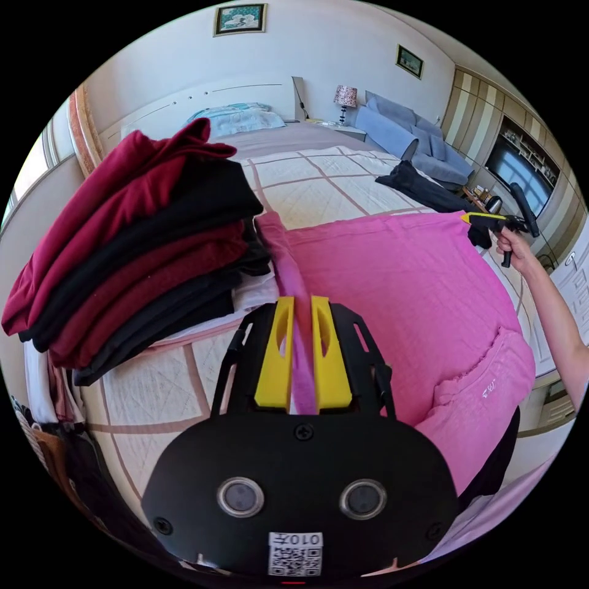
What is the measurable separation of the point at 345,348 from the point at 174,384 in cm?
18.9

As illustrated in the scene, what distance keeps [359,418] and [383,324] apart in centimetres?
16.6

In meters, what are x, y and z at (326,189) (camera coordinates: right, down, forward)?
(0.069, -0.254, 0.342)

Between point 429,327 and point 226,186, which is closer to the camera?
point 226,186

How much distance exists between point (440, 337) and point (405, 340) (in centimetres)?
6.3

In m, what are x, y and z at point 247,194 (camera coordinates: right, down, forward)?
(-0.028, -0.062, 0.087)

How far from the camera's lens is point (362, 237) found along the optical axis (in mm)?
265

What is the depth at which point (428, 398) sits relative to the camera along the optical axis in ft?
0.473

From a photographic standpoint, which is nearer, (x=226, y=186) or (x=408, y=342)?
(x=226, y=186)

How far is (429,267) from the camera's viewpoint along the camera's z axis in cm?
24.3

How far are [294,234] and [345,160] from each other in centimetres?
47.3

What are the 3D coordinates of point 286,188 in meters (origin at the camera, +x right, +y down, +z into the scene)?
(-0.022, -0.252, 0.338)

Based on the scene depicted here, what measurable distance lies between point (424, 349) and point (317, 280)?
0.547 ft

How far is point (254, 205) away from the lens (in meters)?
0.090

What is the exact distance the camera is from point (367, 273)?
0.748ft

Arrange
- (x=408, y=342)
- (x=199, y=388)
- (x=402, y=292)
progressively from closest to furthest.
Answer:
(x=199, y=388) → (x=408, y=342) → (x=402, y=292)

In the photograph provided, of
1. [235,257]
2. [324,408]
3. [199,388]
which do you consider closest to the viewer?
[324,408]

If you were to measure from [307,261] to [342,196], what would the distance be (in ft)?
0.709

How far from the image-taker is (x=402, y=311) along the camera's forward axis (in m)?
0.201

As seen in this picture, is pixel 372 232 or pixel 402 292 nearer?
pixel 402 292

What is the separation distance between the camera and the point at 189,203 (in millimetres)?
71

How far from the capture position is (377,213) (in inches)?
12.04

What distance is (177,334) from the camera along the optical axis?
152 mm
